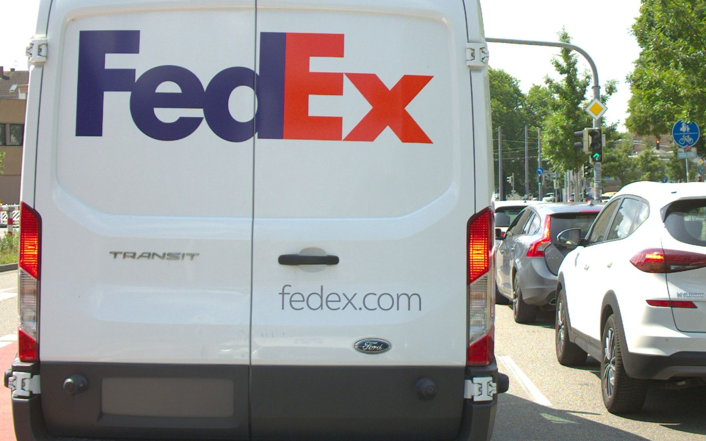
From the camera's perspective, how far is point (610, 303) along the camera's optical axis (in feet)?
32.6

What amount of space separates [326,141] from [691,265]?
4188 mm

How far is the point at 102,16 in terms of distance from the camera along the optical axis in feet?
17.3

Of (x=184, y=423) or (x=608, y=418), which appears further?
(x=608, y=418)

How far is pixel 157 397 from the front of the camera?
5207 millimetres

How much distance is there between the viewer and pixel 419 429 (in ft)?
16.8

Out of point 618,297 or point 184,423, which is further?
point 618,297

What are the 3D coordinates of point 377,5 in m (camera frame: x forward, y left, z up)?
(5.22, -0.10, 0.85)

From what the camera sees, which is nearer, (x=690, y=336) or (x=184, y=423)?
(x=184, y=423)

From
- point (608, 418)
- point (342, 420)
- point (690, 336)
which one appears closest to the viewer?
point (342, 420)

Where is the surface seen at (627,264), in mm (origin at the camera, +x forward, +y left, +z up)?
(9329, -1944, -311)

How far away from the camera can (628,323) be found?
9.08 m

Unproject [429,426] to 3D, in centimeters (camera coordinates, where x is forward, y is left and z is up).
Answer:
(511, -30, -79)

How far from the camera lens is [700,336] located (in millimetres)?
8510

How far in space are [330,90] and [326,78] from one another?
0.06 metres

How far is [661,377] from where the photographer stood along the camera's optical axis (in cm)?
862

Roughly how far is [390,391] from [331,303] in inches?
16.0

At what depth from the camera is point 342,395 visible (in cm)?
511

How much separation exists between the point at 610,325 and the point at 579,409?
0.67 meters

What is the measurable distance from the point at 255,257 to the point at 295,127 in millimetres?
536

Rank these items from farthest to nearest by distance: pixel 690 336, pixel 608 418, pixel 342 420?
pixel 608 418
pixel 690 336
pixel 342 420

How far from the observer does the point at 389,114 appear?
5.24 meters

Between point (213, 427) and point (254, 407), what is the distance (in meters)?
0.17
